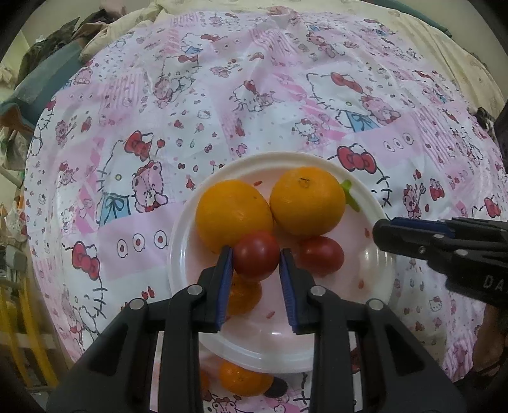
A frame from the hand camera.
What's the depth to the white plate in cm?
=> 16 cm
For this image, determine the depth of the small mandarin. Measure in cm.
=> 13 cm
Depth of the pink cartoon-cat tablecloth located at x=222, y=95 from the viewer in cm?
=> 23 cm
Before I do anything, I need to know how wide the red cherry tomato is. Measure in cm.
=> 3 cm
